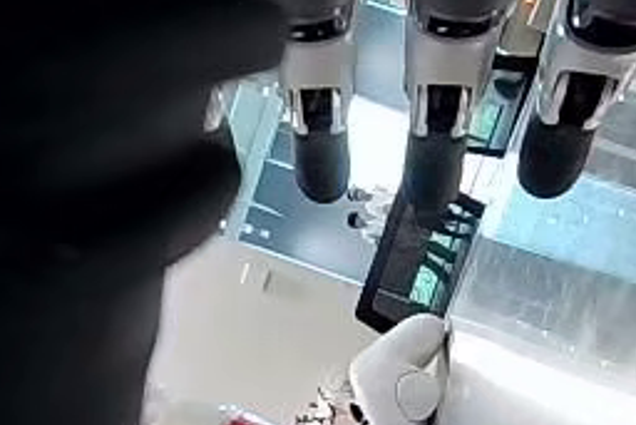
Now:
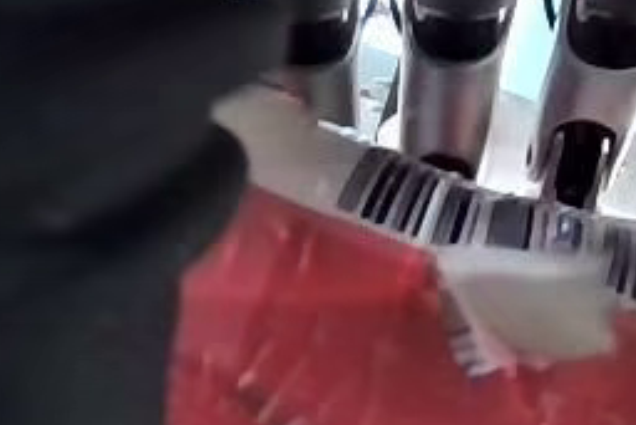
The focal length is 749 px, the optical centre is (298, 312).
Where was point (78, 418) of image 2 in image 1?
on the gripper
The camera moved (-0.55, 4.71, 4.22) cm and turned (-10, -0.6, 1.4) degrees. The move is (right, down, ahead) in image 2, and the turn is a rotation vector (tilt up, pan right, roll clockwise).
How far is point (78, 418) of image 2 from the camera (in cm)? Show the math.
In image 1: it moves with the camera, so can't triangulate
Estimated depth ~ 6.5 cm
